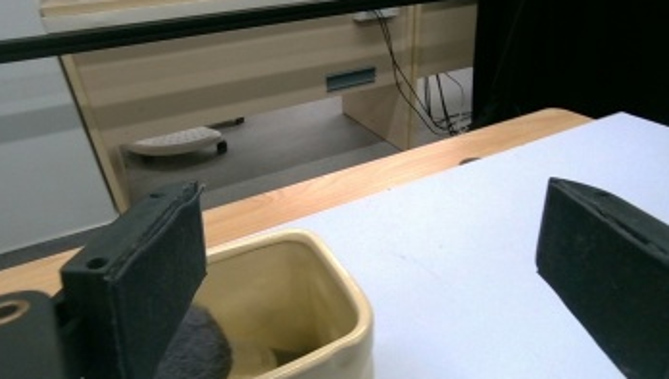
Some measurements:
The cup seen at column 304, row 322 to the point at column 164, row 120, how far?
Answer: 48.9 inches
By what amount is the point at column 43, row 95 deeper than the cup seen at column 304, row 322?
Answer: 34.0 inches
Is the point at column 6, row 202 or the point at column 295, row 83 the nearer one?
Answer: The point at column 6, row 202
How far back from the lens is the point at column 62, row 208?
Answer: 49.8 inches
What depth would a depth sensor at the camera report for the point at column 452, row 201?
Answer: 16.8 inches
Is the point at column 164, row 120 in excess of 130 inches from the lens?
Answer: No
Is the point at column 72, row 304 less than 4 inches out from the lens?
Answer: Yes
